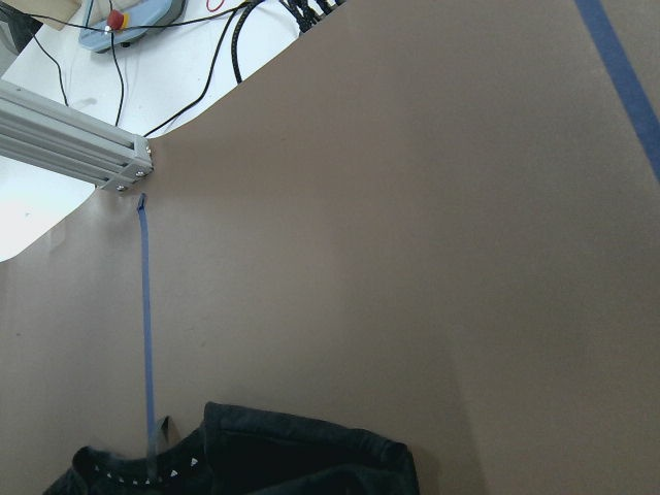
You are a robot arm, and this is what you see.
Prompt: distance from camera to the point at (314, 207)?
A. 3.9 inches
B. 7.2 inches
C. 13.3 inches
Response: C. 13.3 inches

Prompt: What's the distance to the point at (23, 193) from the camera position?
A. 37.9 inches
B. 17.5 inches
C. 82.1 inches
D. 8.1 inches
Response: A. 37.9 inches

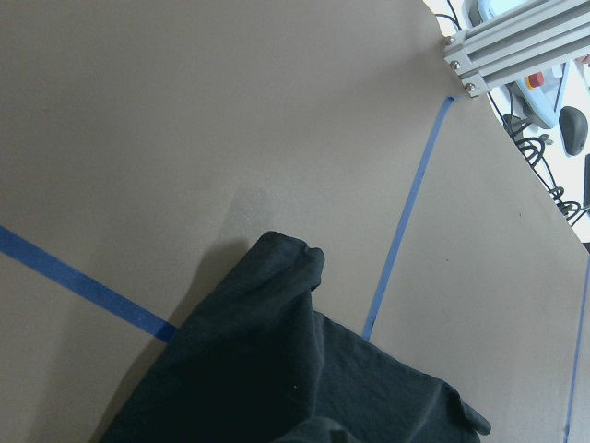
Prompt: distance from camera to the point at (205, 331)?
A. 6.4 inches
B. 9.9 inches
C. 15.3 inches
Response: B. 9.9 inches

Prompt: What's the distance to the point at (550, 252) from the camera position?
A. 22.6 inches
B. 49.0 inches
Response: A. 22.6 inches

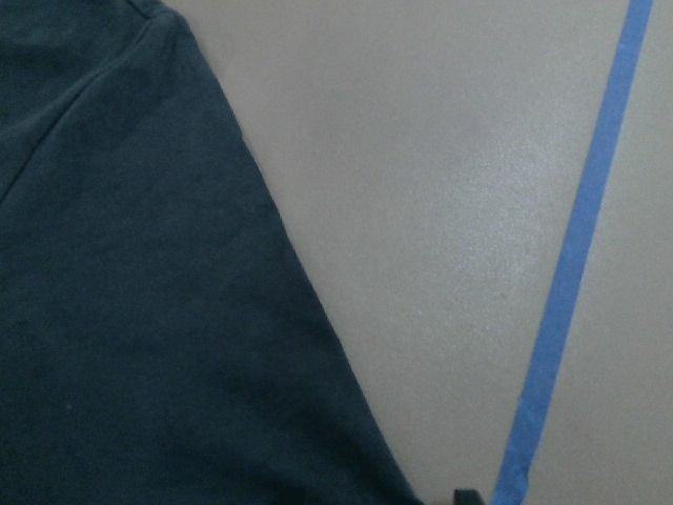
Prompt: distance from camera to the point at (541, 463)?
A. 13.0 inches
B. 6.3 inches
Response: B. 6.3 inches

Prompt: What's the distance to the point at (223, 215) from the camera position?
A. 14.6 inches
B. 28.1 inches
C. 7.6 inches
D. 3.9 inches
Response: C. 7.6 inches

